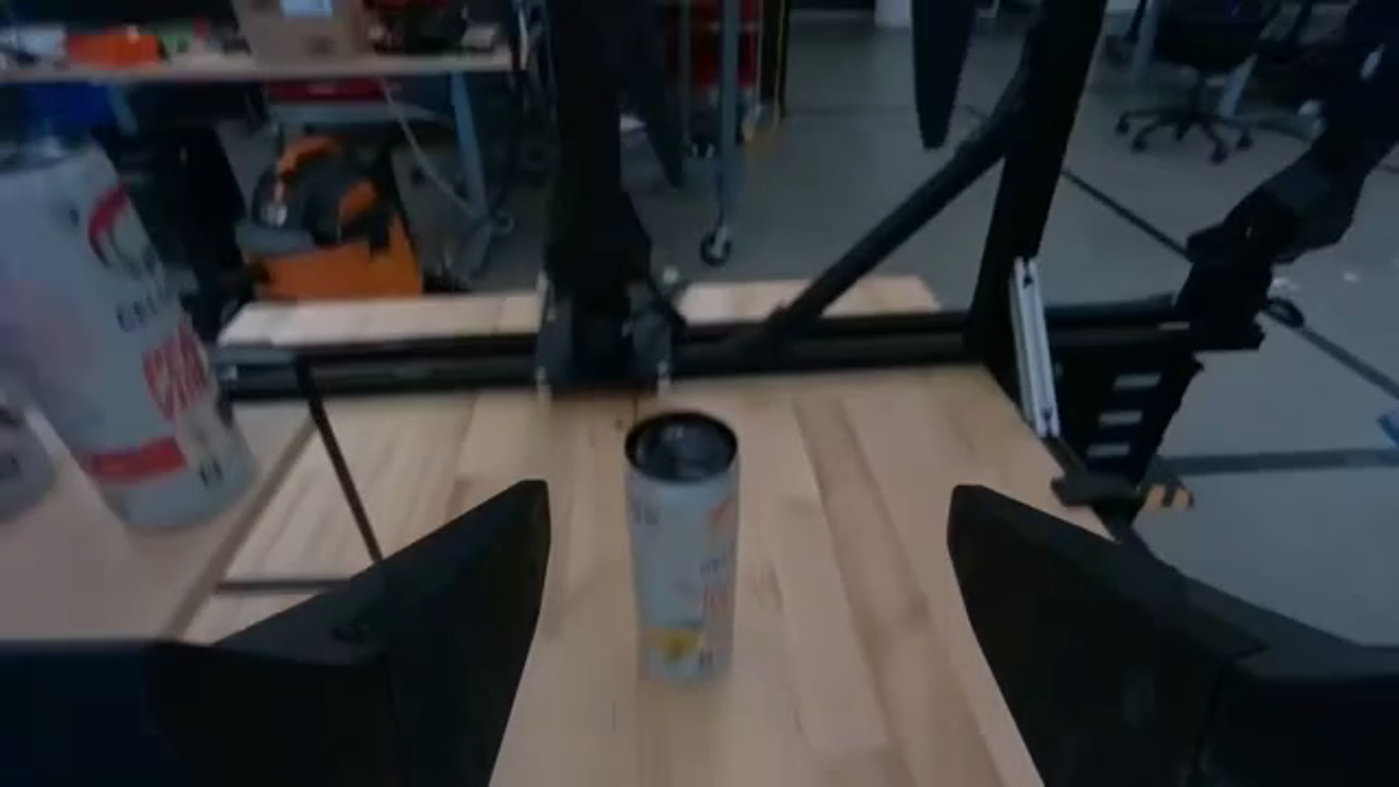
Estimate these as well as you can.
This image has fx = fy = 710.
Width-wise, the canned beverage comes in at 2.0 in.
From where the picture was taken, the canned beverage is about 13.2 in away.
